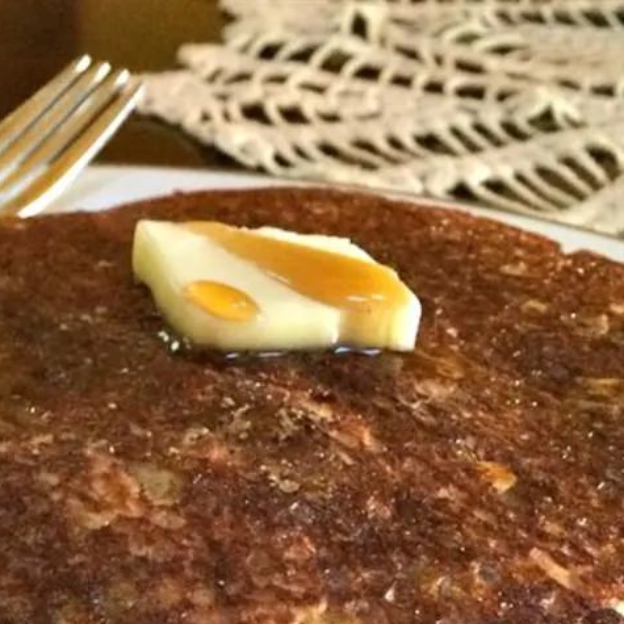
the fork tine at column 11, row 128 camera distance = 0.372 m
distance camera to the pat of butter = 0.273 m
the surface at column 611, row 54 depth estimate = 0.470 m
